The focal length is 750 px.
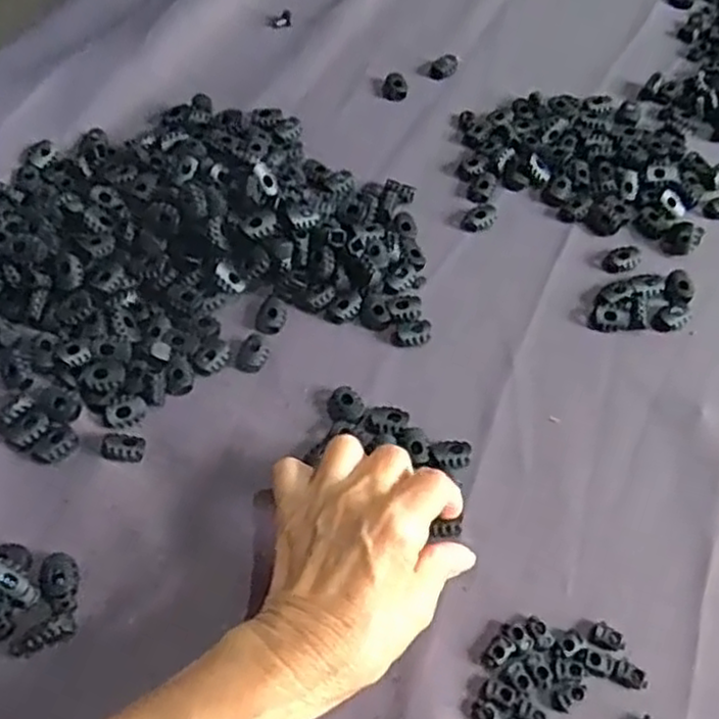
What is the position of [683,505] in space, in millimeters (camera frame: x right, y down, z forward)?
(176, 79, 409)

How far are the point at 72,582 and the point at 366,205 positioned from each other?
0.938ft

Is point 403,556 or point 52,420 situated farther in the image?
point 52,420

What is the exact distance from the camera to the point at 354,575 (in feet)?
1.029

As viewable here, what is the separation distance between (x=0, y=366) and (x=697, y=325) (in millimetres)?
419

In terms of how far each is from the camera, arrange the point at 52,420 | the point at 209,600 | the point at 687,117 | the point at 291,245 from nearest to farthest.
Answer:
the point at 209,600
the point at 52,420
the point at 291,245
the point at 687,117

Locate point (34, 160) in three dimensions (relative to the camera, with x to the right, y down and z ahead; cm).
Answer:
(-22.2, -13.5, 51.2)

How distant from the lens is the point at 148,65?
1.893 feet

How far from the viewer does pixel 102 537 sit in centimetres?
37.7

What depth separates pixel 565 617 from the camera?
1.221ft

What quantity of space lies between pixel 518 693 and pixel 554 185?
334 mm

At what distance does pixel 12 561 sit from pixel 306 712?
0.541ft

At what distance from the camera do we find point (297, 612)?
12.24 inches

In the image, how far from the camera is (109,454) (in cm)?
39.7

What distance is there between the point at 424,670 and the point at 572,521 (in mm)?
112

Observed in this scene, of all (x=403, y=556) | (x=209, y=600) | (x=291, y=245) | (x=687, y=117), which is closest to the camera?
(x=403, y=556)

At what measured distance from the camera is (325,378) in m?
0.438

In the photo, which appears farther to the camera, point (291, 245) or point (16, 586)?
point (291, 245)

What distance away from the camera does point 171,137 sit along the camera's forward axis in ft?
1.724

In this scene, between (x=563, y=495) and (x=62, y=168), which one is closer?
(x=563, y=495)

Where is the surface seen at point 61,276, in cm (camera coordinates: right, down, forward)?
(-17.2, -4.8, 43.3)

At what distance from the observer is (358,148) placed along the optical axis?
0.542 meters

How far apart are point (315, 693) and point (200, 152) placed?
0.359 meters
